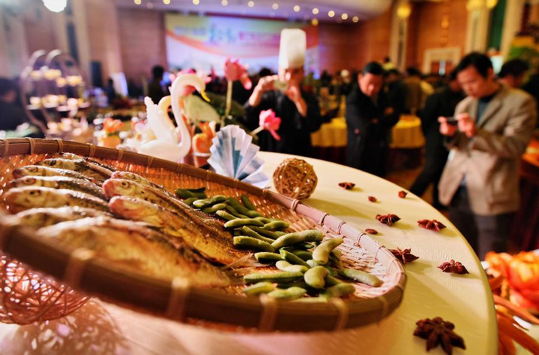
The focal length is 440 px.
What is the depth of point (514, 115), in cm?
172.0
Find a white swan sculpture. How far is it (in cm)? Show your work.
Location: (164, 125)
Opposite edges: (159, 157), (185, 73)
Span in pixels = √((185 - 159)² + (157 - 73)²) = 88 px
Real span ≈ 24.0 cm
Depth = focal length · real span / span in pixels = 440 · 24.0 / 88 = 120.0 cm
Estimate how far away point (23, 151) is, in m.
0.787
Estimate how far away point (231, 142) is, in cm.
116.5
